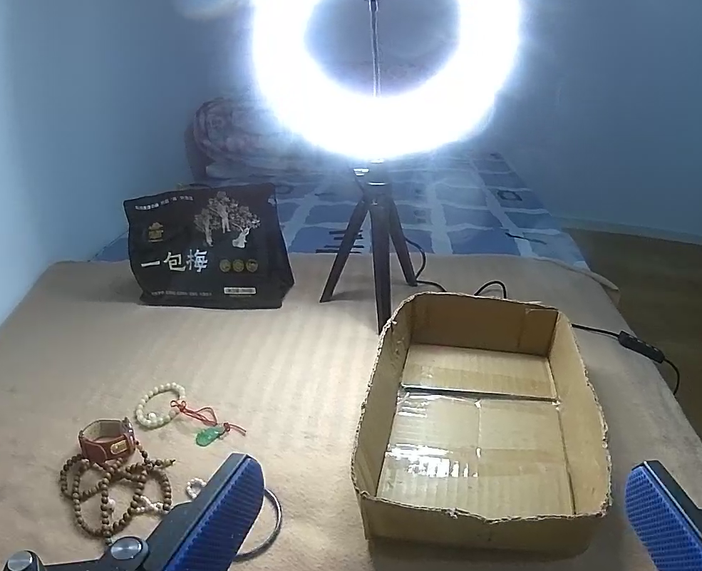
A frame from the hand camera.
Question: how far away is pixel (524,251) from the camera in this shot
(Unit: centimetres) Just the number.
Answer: 73.0

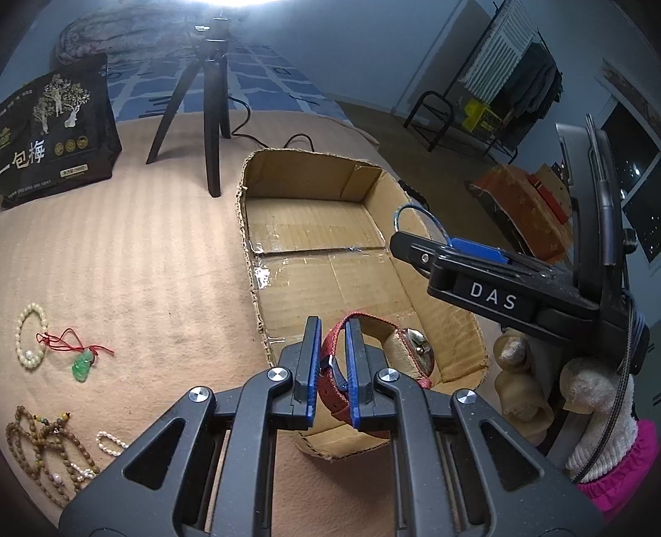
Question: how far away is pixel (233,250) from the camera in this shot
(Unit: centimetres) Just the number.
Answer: 23.1

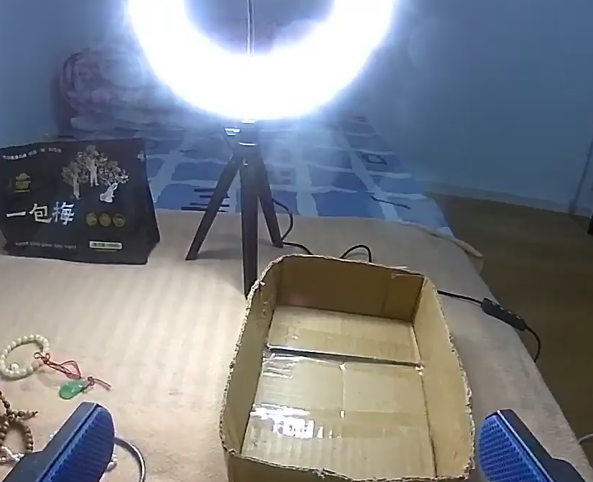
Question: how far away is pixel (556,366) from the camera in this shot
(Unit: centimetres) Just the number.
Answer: 93.2

